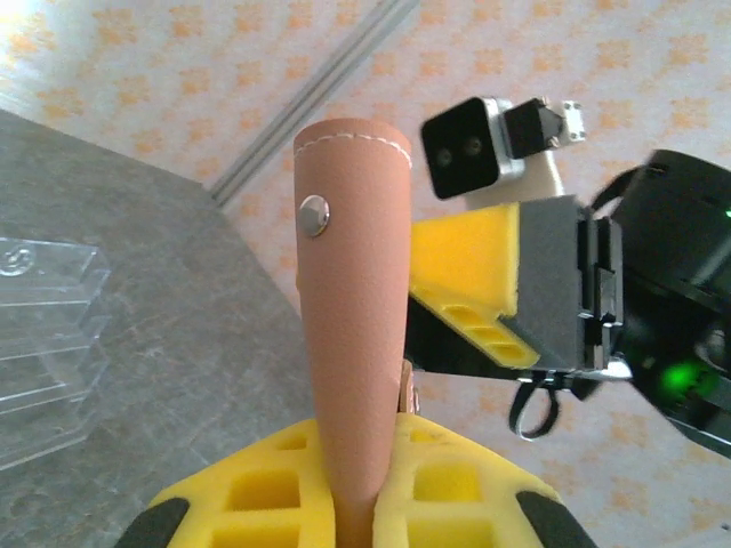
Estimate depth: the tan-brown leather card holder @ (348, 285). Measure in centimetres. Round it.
7 cm
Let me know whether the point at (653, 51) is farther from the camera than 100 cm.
nope
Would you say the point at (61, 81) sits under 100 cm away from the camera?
yep
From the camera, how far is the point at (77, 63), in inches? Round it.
22 in
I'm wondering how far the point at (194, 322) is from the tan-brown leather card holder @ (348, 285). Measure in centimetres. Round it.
51 cm
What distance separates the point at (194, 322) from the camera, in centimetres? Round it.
53 cm
